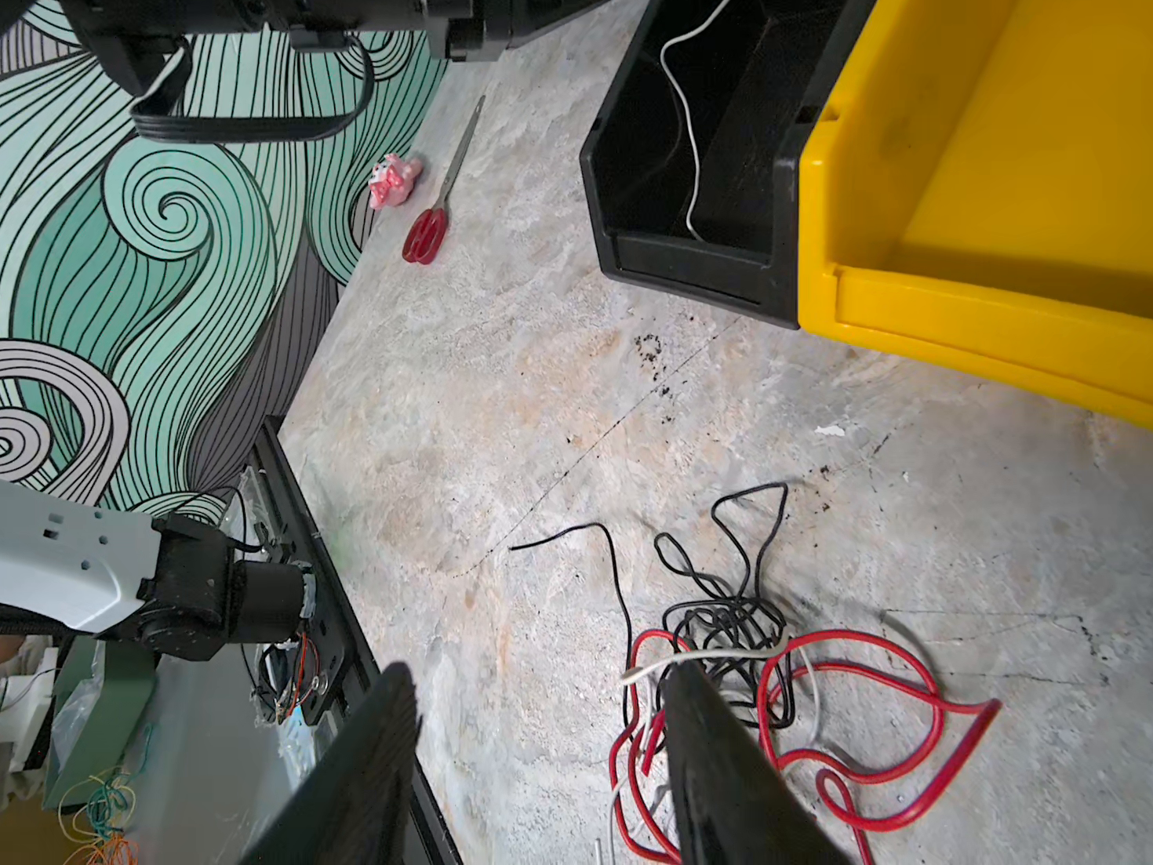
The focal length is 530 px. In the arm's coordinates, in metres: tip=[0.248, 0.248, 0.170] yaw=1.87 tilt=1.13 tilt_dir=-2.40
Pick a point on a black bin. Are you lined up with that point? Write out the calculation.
Black bin: pixel (758, 72)
Going straight down, the gripper lands at: (818, 686)
Error right in the image ≈ 0.043 m (as if seen from straight overhead; perspective puts the point's pixel left of the landing spot)
Error up in the image ≈ 0.292 m
Image right, in the arm's axes = (cos(yaw), sin(yaw)) = (cos(1.87), sin(1.87)) = (-0.295, 0.956)
Image up, in the arm's axes = (-sin(yaw), cos(yaw)) = (-0.956, -0.295)
Move = error right · image right + error up · image up = 0.043 · (-0.295, 0.956) + 0.292 · (-0.956, -0.295) = (-0.292, -0.045) m
Target = tip + move = (0.248, 0.248) + (-0.292, -0.045) = (-0.044, 0.203) m
Length of the move = √((-0.292)² + (-0.045)²) = 0.295 m
Lined up (within 0.02 m)? 0.295 ≥ 0.02, so no
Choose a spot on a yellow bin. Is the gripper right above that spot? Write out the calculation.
Yellow bin: pixel (1034, 223)
Going straight down, the gripper lands at: (818, 686)
Error right in the image ≈ 0.114 m
Error up in the image ≈ 0.141 m
Image right, in the arm's axes = (cos(yaw), sin(yaw)) = (cos(1.87), sin(1.87)) = (-0.295, 0.956)
Image up, in the arm's axes = (-sin(yaw), cos(yaw)) = (-0.956, -0.295)
Move = error right · image right + error up · image up = 0.114 · (-0.295, 0.956) + 0.141 · (-0.956, -0.295) = (-0.168, 0.067) m
Target = tip + move = (0.248, 0.248) + (-0.168, 0.067) = (0.080, 0.315) m
Length of the move = √((-0.168)² + 0.067²) = 0.181 m
Lined up (within 0.02 m)? 0.181 ≥ 0.02, so no
